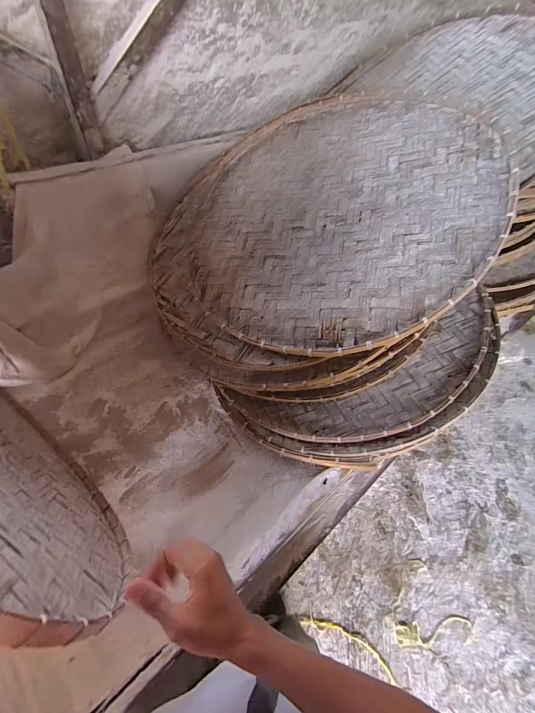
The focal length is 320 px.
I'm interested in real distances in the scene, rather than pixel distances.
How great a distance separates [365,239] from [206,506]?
26.49 inches

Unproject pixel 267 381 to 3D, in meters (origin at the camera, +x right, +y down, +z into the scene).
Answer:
(0.000, 0.055, 0.714)

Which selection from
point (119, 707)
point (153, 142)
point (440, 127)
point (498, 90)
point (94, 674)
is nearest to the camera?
point (119, 707)

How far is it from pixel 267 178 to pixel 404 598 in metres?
1.504

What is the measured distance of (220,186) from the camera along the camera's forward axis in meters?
0.898

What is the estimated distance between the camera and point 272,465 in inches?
29.57

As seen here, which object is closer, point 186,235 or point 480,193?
point 480,193

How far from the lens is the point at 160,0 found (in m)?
0.792

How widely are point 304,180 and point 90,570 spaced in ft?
2.929

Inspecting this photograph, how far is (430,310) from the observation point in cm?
58.7

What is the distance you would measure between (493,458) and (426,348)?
1.135 m

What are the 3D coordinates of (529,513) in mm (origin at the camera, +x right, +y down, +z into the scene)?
(1121, 670, 1369)

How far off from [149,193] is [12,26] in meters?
0.402

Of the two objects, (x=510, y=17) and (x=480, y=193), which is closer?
(x=480, y=193)

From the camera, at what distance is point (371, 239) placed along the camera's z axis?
27.11 inches

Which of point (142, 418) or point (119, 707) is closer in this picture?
point (119, 707)

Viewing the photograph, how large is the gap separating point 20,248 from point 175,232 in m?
0.392

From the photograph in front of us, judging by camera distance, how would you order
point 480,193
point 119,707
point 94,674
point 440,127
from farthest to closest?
point 440,127
point 480,193
point 94,674
point 119,707

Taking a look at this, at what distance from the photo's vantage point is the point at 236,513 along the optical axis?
67.9 centimetres

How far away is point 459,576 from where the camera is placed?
1237mm

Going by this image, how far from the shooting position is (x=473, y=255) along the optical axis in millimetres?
597

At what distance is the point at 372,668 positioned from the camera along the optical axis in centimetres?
106.3

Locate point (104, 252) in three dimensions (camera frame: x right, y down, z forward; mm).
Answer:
(-473, -302, 929)
